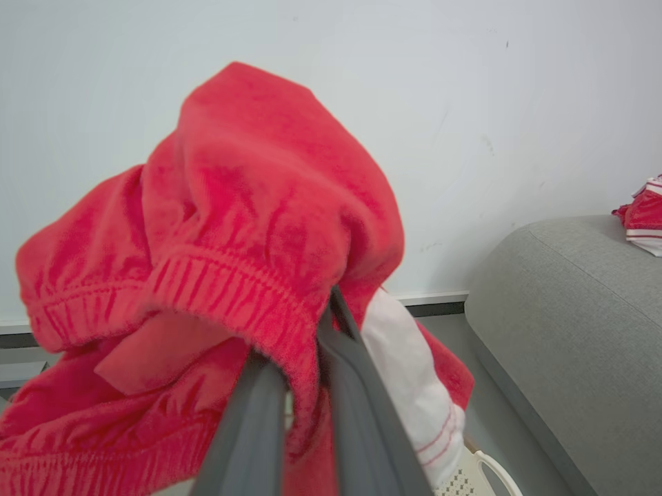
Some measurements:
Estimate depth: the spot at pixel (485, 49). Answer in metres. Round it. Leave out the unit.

0.60

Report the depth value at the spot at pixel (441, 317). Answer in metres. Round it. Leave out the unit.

0.90

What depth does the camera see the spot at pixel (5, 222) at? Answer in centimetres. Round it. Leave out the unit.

54

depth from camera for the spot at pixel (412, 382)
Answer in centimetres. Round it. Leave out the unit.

12

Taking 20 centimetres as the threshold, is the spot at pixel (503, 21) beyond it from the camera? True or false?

true

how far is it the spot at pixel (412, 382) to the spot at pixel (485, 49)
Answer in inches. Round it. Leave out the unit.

26

